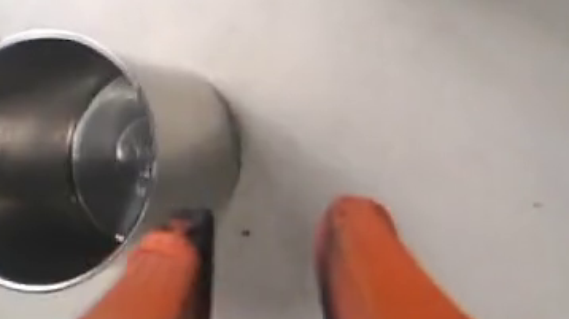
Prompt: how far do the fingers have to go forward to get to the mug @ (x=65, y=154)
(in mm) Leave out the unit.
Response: 185

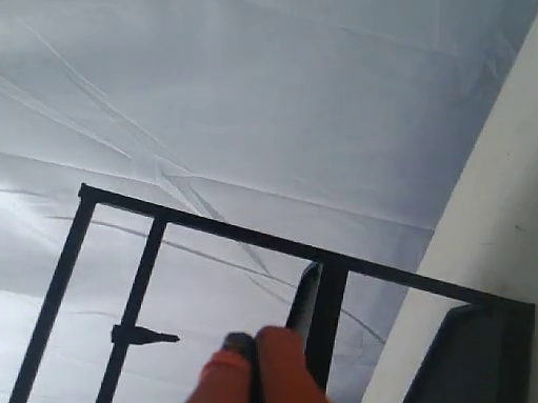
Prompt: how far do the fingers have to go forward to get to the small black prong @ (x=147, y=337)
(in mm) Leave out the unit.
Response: 247

